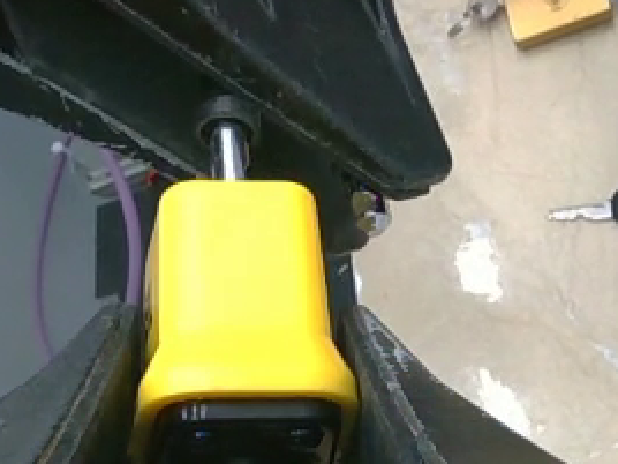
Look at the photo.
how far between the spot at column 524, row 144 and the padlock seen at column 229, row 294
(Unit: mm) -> around 378mm
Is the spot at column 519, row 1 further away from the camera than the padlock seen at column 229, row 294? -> yes
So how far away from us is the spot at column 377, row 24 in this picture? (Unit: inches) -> around 6.1in
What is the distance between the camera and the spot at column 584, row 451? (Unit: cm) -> around 40.1cm
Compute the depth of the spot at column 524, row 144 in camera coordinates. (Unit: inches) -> around 18.5in
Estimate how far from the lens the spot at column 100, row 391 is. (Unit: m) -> around 0.102m
